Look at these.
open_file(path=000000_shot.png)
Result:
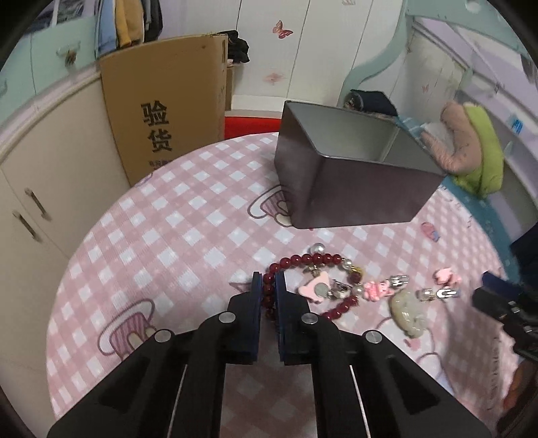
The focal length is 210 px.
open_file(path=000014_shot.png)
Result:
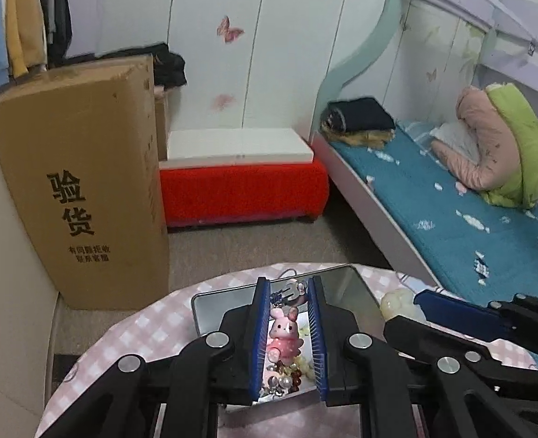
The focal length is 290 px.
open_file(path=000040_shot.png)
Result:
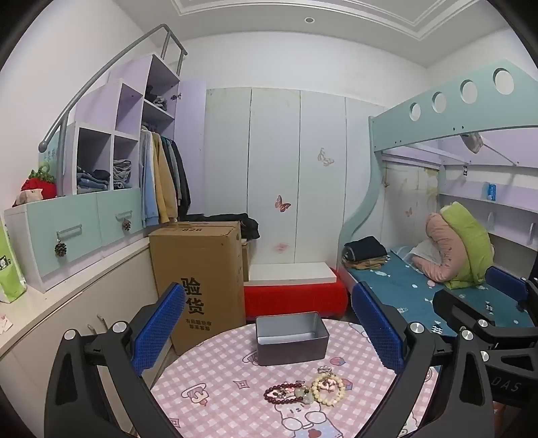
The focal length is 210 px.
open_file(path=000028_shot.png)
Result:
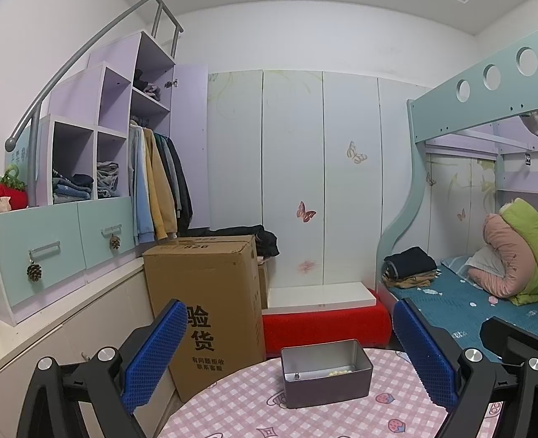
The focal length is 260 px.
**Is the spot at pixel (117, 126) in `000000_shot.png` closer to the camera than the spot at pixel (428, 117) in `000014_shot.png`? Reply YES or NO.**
YES

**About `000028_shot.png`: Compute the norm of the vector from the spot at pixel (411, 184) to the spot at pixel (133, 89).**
70.8 inches

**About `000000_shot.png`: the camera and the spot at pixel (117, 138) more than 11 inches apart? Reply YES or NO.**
YES

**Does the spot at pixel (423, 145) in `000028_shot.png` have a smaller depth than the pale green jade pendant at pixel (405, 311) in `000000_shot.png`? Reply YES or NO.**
NO

